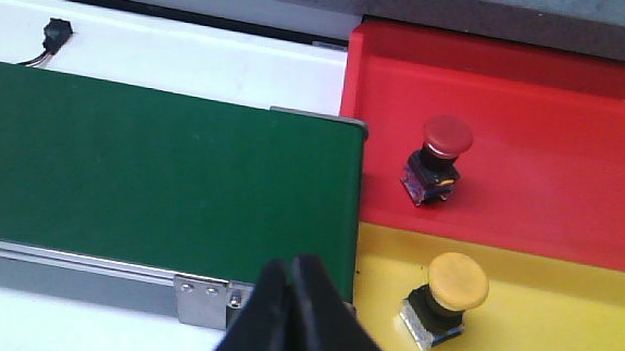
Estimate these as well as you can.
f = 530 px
Side to side, the width of the yellow button at pixel (459, 285) is about 1.4 inches.
The yellow button at pixel (459, 285) has a depth from the camera of 13.1 inches.
